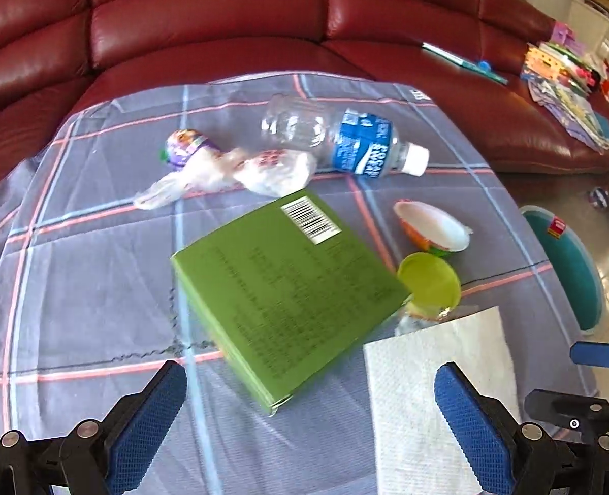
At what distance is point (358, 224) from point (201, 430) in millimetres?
205

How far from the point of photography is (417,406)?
18.2cm

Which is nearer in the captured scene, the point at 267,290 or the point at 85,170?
the point at 267,290

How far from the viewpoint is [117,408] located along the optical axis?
0.228 ft

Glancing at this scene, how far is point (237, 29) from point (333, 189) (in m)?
0.752

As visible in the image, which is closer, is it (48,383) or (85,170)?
(48,383)

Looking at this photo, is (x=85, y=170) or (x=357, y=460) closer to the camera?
(x=357, y=460)

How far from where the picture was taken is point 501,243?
282mm

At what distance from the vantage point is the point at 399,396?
18.6cm

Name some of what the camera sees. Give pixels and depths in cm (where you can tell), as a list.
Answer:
- small white-lined cup (431, 229): 25.4 cm
- green box (286, 290): 15.5 cm
- checked cloth (78, 306): 19.6 cm
- lime lid (428, 282): 24.0 cm
- crumpled clear wrapper (236, 173)
- plastic bottle (348, 140): 26.3 cm

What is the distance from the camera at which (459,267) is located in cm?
25.7

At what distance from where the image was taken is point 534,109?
77.7 cm

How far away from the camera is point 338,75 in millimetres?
447

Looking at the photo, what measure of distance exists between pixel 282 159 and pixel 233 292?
0.487ft

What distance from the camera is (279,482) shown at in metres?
0.147

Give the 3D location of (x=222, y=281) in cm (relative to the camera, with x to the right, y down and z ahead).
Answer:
(-4.2, 1.7, 15.5)

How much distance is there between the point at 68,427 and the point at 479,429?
0.776ft

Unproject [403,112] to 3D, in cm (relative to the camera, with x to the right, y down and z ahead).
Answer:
(14.3, -20.1, 41.4)
